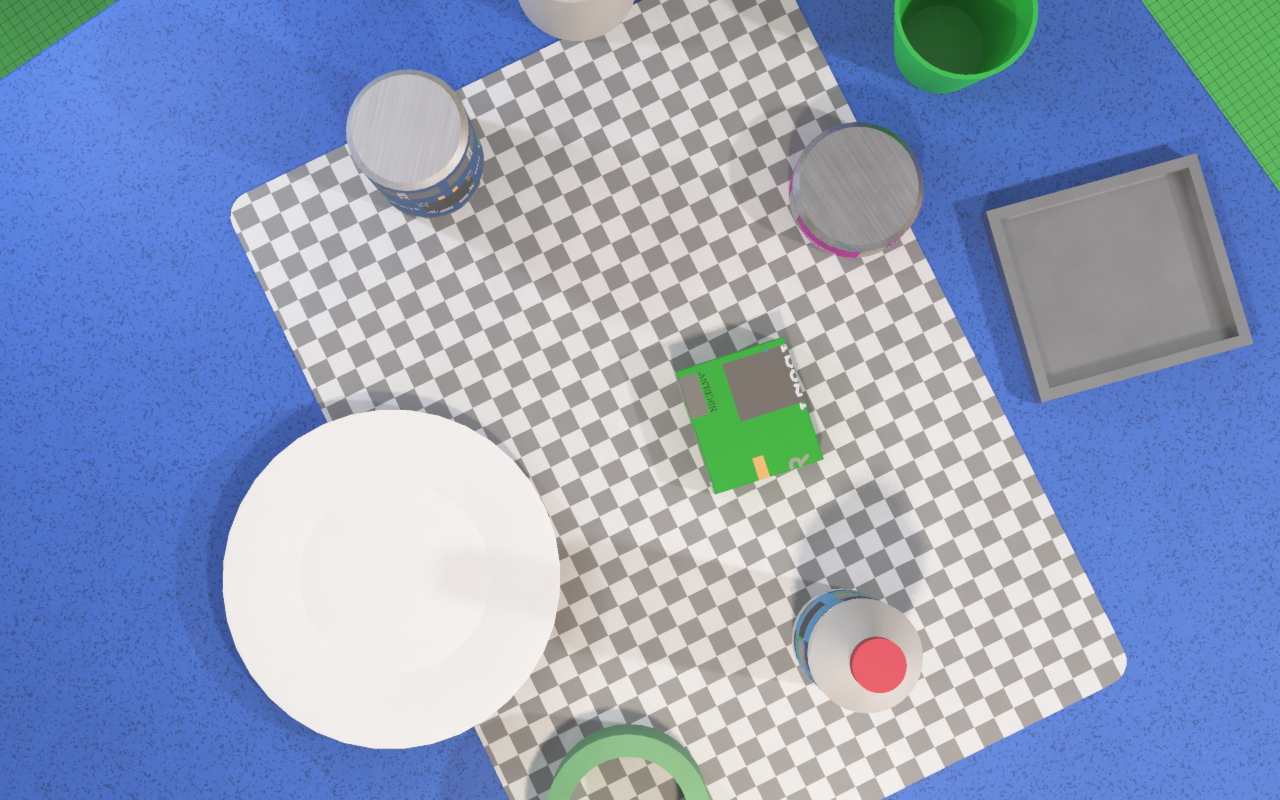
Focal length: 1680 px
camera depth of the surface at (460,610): 1.10 meters
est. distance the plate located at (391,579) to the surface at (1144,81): 0.60 meters
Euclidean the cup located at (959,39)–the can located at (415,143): 0.38 meters
